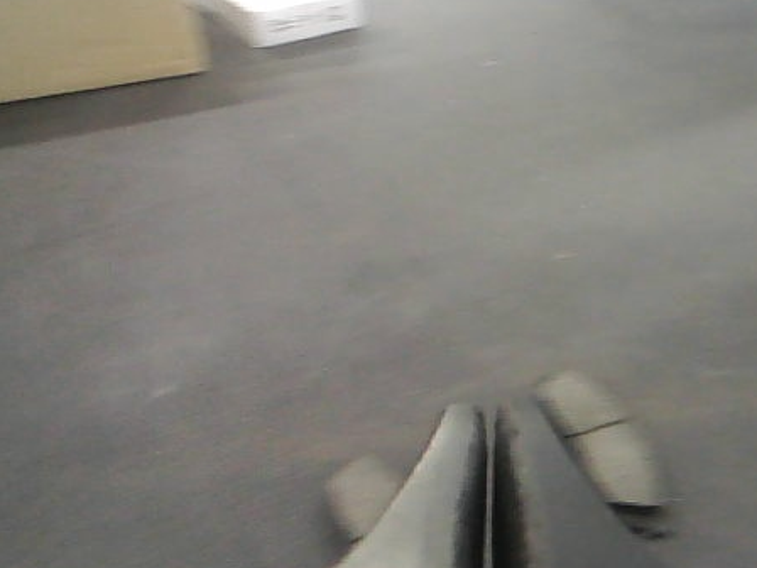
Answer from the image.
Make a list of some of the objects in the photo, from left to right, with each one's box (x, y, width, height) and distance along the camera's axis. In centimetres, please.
- gray stone block: [324, 456, 80, 85], 40.2 cm
- gray stone block: [534, 372, 96, 64], 44.8 cm
- gray stone block: [568, 421, 101, 86], 41.4 cm

